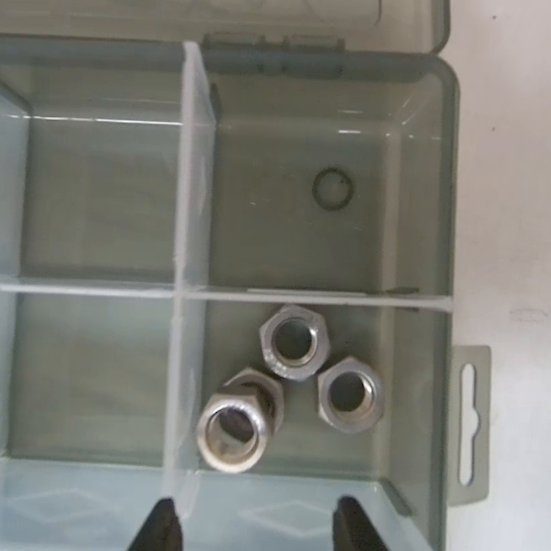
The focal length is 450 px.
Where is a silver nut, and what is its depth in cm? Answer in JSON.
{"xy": [297, 330], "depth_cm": 16.4}
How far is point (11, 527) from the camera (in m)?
0.123
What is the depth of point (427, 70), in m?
0.132
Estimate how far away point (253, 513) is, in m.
0.138
